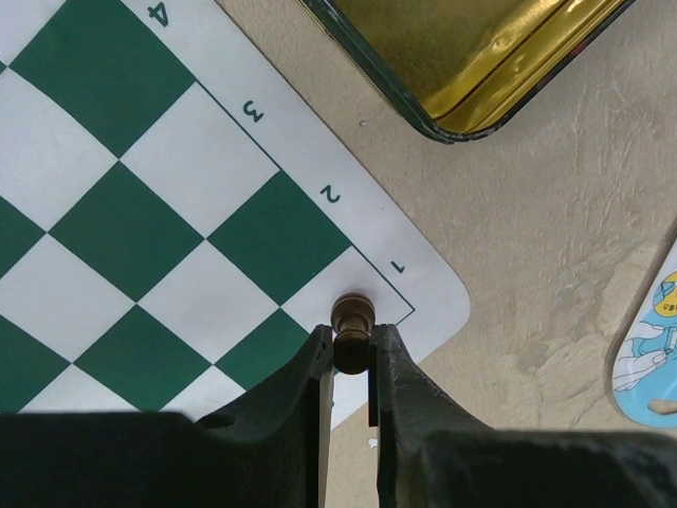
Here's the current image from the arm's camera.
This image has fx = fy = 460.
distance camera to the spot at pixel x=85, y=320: 17.6 centimeters
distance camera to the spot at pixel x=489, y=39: 14.2 centimeters
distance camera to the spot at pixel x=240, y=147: 15.5 centimeters
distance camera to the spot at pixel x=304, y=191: 16.1 centimeters
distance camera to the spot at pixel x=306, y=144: 15.5 centimeters
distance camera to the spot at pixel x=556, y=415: 20.3 centimeters
